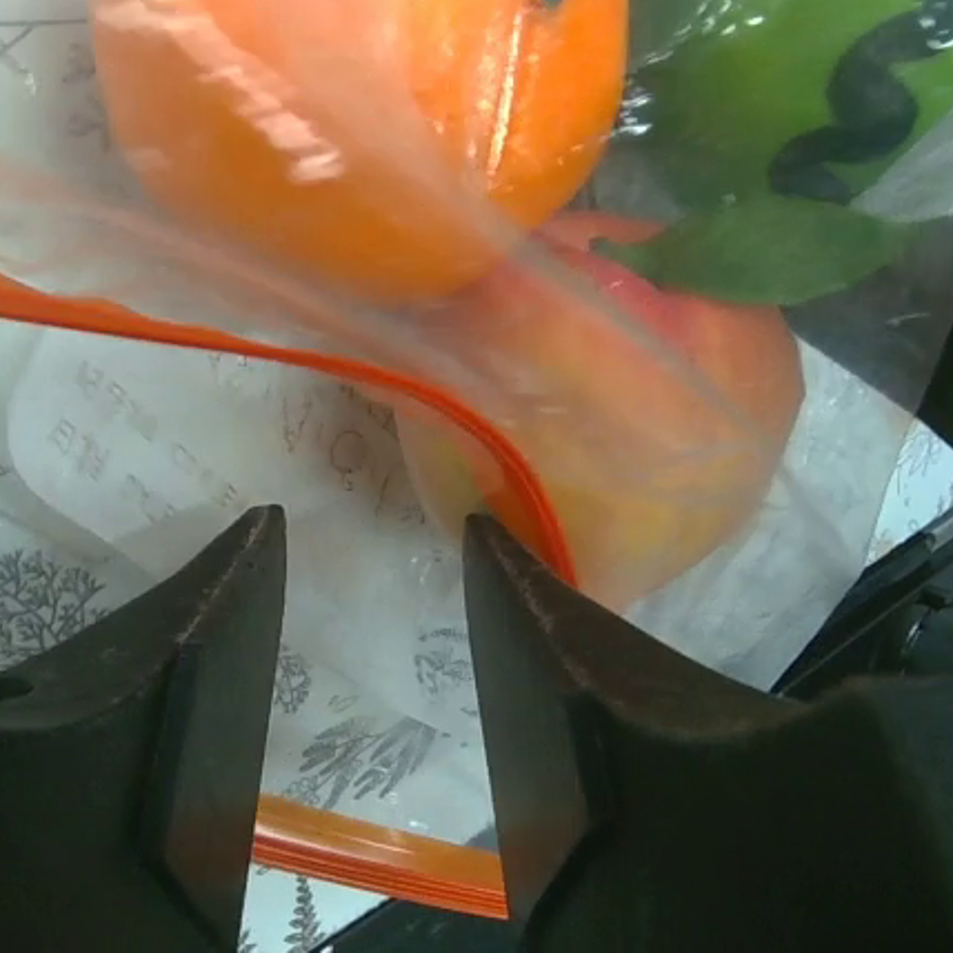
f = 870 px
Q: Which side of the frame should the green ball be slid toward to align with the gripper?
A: left
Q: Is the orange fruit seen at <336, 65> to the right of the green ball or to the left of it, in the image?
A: left
